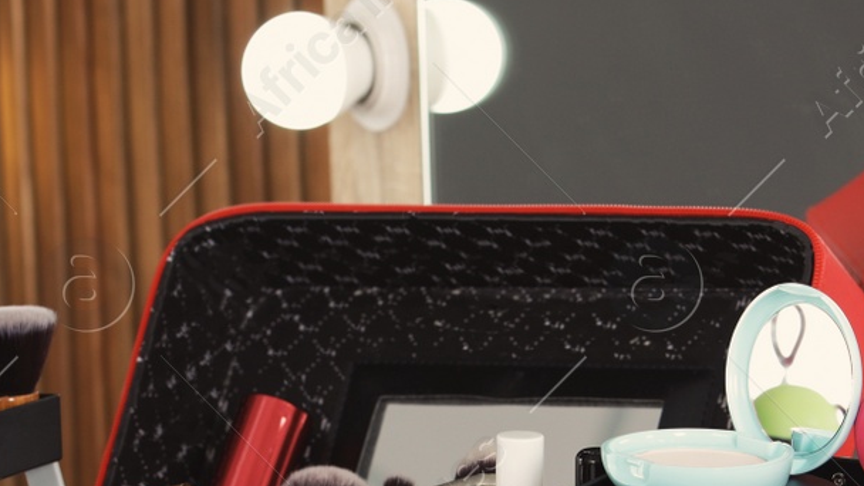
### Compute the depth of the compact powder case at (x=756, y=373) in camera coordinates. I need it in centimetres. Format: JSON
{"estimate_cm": 106.4}

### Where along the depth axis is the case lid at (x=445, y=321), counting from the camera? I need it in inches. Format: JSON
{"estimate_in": 50.8}

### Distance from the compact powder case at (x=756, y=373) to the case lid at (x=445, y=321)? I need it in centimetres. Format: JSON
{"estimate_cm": 24.9}

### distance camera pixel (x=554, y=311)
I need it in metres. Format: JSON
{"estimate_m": 1.260}

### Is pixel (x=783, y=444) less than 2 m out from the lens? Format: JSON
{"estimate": true}

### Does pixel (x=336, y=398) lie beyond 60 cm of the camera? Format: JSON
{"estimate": true}

